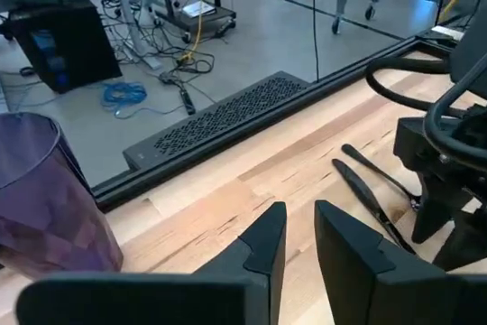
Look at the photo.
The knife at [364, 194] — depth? 357 mm
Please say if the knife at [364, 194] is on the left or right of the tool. right
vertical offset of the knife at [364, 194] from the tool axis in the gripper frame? down 100 mm
